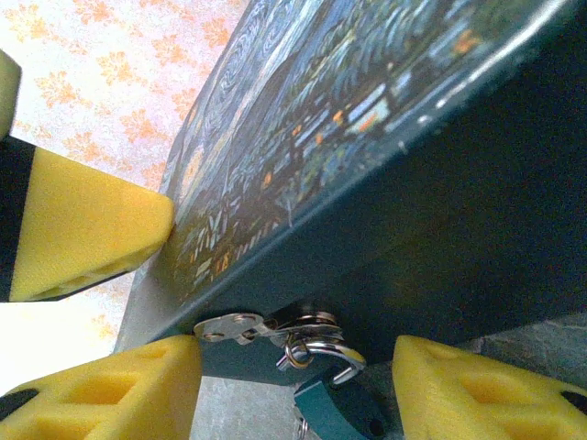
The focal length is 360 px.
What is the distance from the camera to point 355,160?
4.2 cm

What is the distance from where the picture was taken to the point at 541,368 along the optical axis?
83mm

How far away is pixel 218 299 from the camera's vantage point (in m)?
0.071

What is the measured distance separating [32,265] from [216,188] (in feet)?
0.267

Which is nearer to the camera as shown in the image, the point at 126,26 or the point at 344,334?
the point at 344,334

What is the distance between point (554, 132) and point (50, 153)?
15.1 centimetres

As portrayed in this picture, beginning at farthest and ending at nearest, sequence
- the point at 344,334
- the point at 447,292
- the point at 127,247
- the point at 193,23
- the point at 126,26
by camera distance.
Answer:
the point at 193,23 → the point at 126,26 → the point at 127,247 → the point at 344,334 → the point at 447,292

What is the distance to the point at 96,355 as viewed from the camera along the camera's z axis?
618 millimetres

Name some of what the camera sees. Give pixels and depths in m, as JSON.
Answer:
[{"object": "tiny blue padlock", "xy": [335, 413], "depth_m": 0.105}]

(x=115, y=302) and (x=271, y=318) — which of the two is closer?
(x=271, y=318)

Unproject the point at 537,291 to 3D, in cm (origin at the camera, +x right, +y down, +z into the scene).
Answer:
(4.8, 1.5, 7.1)

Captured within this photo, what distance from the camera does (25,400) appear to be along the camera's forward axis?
62 millimetres

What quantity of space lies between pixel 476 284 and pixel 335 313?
3.1 centimetres

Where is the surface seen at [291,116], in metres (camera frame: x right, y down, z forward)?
(-0.001, -0.018, 0.063)

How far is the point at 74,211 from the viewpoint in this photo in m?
0.126

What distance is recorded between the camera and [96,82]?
57.3cm

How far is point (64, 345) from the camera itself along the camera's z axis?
59.5cm
